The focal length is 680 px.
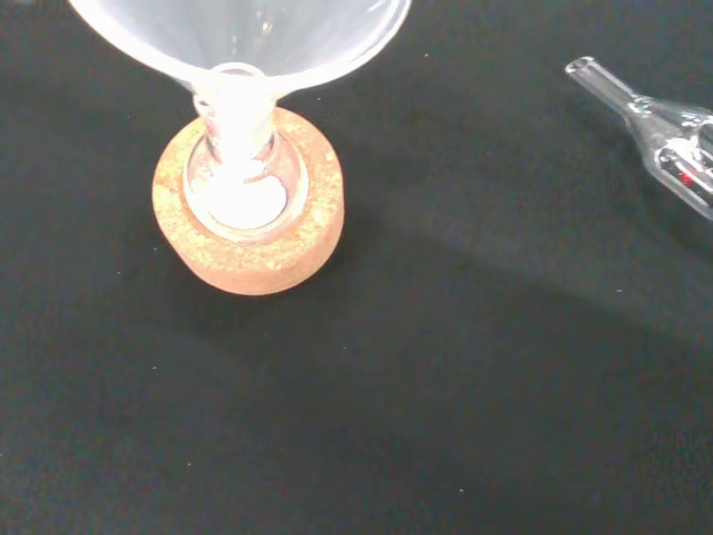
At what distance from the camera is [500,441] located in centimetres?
28.3

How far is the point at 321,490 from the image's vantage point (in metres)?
0.276

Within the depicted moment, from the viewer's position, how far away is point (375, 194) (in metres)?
0.317

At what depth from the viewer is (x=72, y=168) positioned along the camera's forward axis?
0.320m

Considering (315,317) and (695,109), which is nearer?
(315,317)

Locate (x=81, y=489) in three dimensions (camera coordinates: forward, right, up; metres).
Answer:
(0.275, -0.111, -0.089)

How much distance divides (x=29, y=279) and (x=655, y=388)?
0.275 metres

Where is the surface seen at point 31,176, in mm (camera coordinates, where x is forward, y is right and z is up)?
(318, -152, 43)

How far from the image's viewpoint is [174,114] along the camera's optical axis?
1.080 ft

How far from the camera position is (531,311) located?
0.986ft

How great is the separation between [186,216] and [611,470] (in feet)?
0.665

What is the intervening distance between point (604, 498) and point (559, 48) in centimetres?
21.4

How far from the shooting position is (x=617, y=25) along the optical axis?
348 millimetres

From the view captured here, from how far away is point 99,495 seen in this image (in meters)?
0.274

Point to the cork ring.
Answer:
(247, 212)

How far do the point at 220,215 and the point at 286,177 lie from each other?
31 millimetres

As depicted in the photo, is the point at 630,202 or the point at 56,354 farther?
the point at 630,202

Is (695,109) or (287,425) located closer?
(287,425)
